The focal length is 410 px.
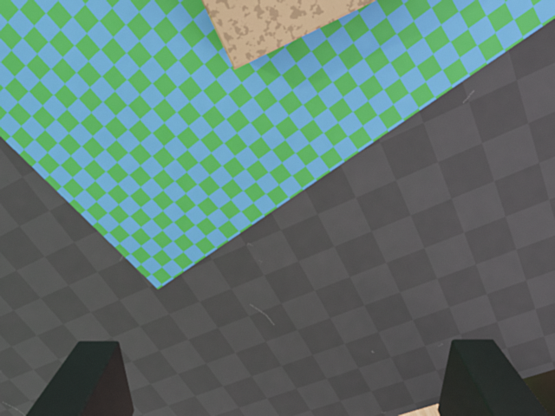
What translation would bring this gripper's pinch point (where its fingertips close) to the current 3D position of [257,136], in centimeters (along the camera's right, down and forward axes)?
(-1.1, -7.3, 9.5)

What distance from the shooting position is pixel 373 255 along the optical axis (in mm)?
216

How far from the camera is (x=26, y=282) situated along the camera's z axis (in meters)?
0.233

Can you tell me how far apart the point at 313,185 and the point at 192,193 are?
0.199ft

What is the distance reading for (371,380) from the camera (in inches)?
9.89

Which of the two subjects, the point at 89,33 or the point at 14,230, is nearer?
the point at 89,33

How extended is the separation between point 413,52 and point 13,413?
1.087ft

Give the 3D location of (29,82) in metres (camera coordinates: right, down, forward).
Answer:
(-0.113, -0.057, 0.186)

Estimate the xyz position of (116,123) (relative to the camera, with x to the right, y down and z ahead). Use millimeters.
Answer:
(-75, -40, 191)

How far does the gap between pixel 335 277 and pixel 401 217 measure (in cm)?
4.8

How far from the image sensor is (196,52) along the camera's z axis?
0.177 metres

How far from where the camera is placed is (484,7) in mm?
165

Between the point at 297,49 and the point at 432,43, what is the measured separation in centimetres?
5.7

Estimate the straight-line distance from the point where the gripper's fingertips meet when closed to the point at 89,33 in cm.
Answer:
16.2

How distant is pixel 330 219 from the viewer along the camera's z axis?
20.8cm

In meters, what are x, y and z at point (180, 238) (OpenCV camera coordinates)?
(-0.051, 0.016, 0.215)

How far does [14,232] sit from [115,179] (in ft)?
0.227

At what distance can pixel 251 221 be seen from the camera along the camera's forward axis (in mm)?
209

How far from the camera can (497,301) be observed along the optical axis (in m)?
0.224

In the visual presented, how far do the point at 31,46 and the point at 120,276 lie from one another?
121mm

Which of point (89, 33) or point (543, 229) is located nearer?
point (89, 33)

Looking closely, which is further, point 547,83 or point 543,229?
point 543,229

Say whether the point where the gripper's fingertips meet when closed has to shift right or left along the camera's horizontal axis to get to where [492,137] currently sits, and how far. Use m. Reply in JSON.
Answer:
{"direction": "right", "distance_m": 0.097}

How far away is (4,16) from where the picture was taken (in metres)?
0.175
